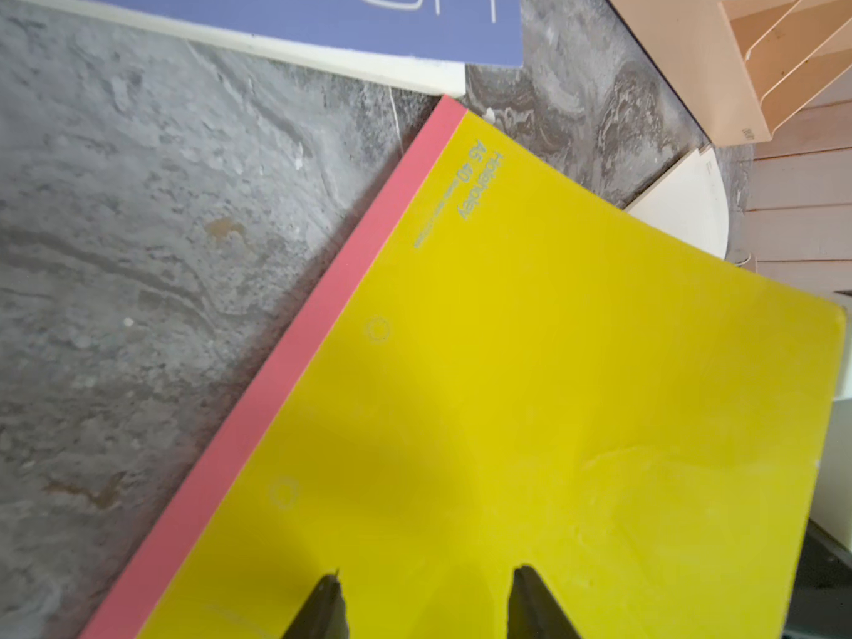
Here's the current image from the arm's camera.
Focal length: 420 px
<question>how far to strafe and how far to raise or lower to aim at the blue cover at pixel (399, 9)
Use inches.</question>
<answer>left 0.3, up 4.5</answer>
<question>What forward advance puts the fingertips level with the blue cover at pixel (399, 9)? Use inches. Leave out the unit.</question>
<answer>3.5</answer>
